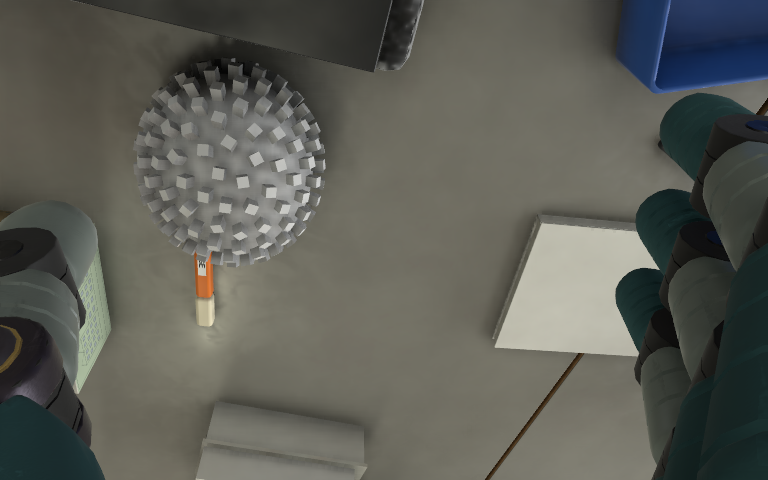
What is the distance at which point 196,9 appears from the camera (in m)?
0.263

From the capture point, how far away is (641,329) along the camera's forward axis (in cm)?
19.9

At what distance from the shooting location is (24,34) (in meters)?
0.356

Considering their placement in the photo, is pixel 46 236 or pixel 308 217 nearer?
pixel 46 236

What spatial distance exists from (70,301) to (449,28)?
29.8cm

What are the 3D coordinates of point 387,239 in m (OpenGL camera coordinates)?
(0.003, 0.000, -0.473)

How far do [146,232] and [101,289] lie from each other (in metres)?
0.081

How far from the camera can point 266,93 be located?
343 millimetres

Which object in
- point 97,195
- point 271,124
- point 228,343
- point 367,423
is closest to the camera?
point 271,124

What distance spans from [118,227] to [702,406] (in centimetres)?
45.6

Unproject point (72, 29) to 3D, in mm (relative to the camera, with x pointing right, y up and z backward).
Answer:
(-211, 142, -355)

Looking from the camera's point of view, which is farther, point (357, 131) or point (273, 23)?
point (357, 131)

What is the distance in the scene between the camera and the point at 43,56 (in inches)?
14.39

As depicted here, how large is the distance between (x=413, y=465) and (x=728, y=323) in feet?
2.225

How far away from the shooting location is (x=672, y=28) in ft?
1.195

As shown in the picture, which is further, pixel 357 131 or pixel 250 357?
pixel 250 357

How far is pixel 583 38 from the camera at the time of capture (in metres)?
0.370

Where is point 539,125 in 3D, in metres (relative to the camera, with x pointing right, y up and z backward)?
(0.121, 0.089, -0.410)

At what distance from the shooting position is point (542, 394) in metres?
0.621

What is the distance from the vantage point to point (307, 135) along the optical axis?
365mm

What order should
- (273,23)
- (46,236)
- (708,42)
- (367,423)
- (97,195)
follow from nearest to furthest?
(46,236) → (273,23) → (708,42) → (97,195) → (367,423)

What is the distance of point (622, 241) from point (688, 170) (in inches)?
12.56

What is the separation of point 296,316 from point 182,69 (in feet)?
0.844
